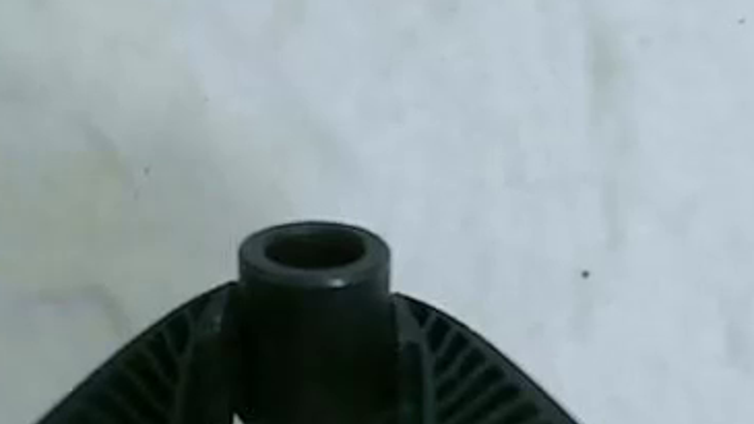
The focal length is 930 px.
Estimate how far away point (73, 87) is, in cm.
14.5
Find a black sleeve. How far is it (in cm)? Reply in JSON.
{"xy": [315, 389], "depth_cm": 11.6}
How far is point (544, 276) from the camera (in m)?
0.150
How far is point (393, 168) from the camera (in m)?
0.148
